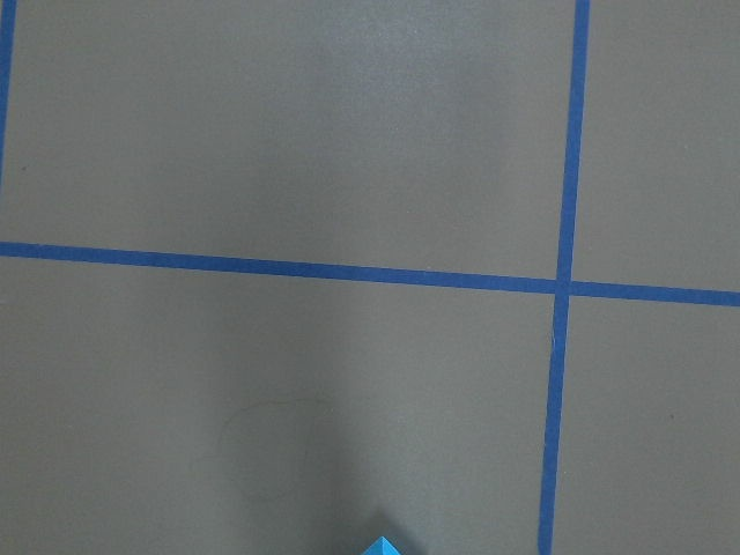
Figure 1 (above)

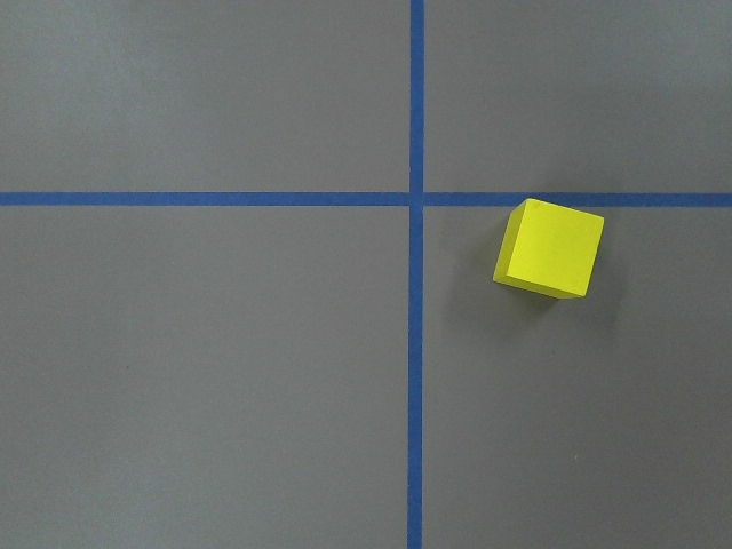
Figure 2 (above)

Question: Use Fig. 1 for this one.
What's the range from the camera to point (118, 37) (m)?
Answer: Around 0.355 meters.

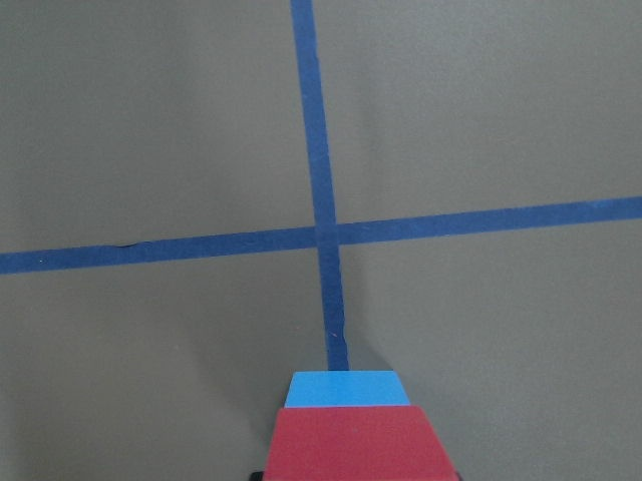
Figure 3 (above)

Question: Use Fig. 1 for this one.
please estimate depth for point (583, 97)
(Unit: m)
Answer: Around 0.353 meters.

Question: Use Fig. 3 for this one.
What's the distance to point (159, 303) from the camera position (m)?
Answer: Around 0.223 meters.

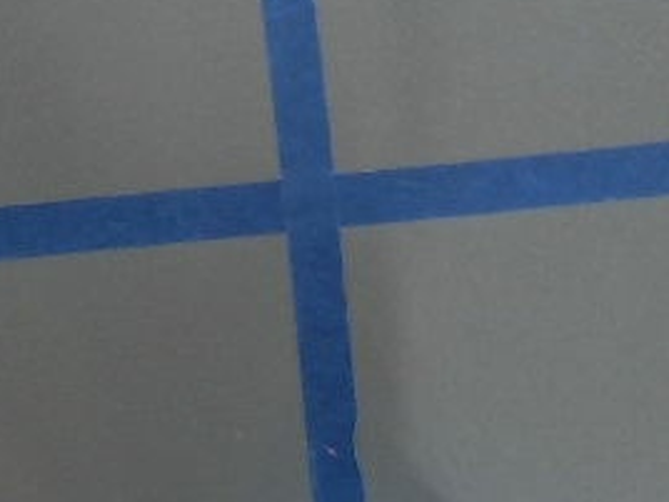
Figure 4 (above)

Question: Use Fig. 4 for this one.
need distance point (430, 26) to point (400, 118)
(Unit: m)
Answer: Around 0.018 meters.

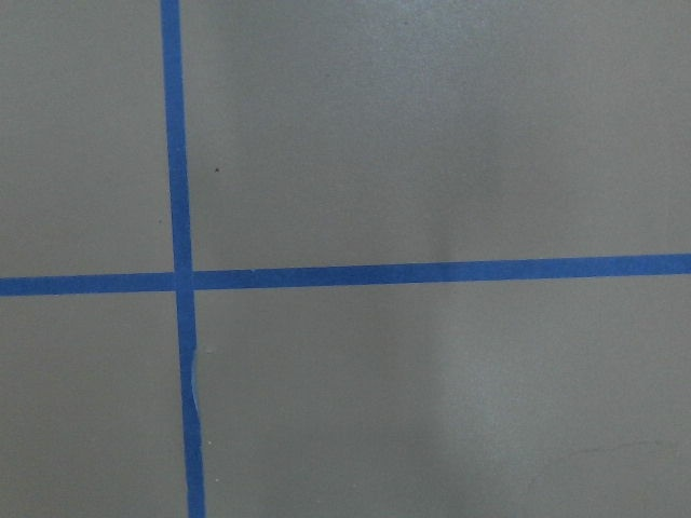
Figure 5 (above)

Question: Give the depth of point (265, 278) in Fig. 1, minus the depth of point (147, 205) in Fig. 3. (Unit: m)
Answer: 0.137 meters.

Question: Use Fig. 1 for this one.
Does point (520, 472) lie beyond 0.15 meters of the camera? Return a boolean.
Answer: True

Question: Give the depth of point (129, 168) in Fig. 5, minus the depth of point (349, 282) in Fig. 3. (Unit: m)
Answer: 0.058 meters.

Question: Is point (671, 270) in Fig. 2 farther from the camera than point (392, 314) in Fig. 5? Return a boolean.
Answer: True

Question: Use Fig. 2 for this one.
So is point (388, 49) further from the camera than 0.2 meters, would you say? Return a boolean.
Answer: True

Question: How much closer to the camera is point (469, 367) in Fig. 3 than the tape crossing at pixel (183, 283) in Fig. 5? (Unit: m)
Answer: 0.060 meters.

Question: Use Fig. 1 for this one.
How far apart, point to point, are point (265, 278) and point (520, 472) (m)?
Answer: Around 0.219 meters.

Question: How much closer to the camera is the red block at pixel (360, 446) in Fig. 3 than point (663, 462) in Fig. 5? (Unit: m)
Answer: 0.110 meters.

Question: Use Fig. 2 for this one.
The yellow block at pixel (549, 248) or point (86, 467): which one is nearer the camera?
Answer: The yellow block at pixel (549, 248).

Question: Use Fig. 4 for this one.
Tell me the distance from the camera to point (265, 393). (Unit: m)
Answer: Around 0.221 meters.

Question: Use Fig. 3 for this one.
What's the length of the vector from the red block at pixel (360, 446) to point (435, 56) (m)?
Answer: Around 0.171 meters.

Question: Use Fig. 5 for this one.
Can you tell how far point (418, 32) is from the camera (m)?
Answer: Around 0.261 meters.

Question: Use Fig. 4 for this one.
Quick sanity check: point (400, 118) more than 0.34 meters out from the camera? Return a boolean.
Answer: False

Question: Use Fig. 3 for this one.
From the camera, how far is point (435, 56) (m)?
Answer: Around 0.216 meters.

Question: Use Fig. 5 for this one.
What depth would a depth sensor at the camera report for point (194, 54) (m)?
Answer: Around 0.273 meters.

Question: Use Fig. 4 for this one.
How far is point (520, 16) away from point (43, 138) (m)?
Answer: Around 0.093 meters.

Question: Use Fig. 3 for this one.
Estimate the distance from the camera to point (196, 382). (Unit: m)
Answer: Around 0.224 meters.

